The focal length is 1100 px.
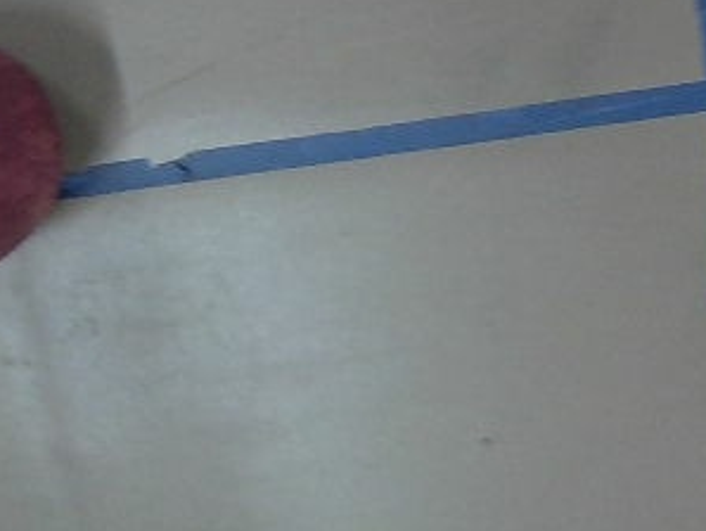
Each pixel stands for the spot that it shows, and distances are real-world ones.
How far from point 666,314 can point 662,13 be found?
3.97 inches

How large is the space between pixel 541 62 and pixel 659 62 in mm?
38

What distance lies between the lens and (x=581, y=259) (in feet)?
1.19

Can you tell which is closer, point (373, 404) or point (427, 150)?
point (427, 150)

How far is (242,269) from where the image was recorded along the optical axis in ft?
1.24

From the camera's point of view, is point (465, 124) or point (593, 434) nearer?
point (465, 124)

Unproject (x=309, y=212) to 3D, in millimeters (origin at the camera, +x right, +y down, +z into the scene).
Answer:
(-14, -18, 369)

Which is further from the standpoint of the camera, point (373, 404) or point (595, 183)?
point (373, 404)

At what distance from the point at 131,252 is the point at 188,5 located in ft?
0.28

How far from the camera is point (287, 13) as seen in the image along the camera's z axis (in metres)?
0.35

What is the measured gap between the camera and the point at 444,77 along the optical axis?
0.35 meters

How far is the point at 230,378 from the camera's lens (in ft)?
1.28

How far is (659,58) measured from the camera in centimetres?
33.9

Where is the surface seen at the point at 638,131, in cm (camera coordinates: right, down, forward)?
(9.2, -4.3, 34.6)

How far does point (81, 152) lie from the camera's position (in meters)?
0.38

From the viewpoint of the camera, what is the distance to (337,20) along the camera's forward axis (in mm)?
349

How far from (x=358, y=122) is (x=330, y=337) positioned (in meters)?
0.07

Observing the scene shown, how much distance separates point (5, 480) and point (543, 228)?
0.691ft

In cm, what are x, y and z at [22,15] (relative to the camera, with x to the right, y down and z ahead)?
(-10.7, -8.2, 36.5)

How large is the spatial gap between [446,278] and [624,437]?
8.3 cm

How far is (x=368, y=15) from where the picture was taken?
34.8 cm
